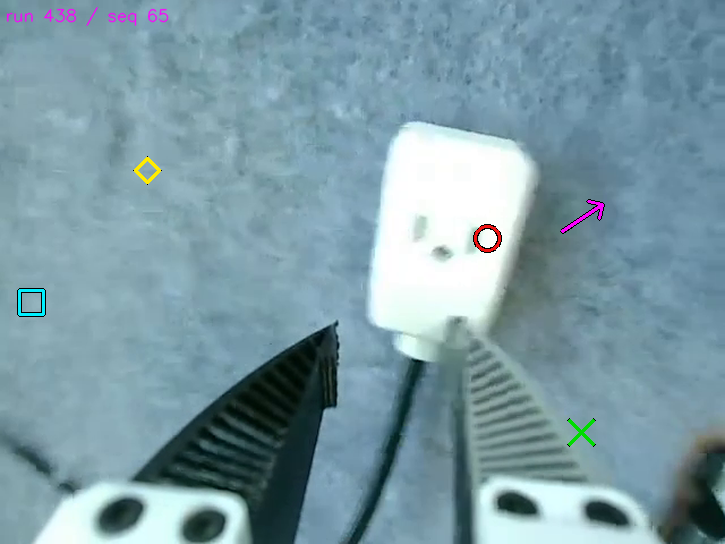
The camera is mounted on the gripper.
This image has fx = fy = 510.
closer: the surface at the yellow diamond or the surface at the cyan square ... The surface at the yellow diamond.
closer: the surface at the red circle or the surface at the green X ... The surface at the red circle.
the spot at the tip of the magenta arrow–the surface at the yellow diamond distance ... 12 cm.
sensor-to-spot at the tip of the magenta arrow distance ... 12 cm.
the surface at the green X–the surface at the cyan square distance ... 17 cm.
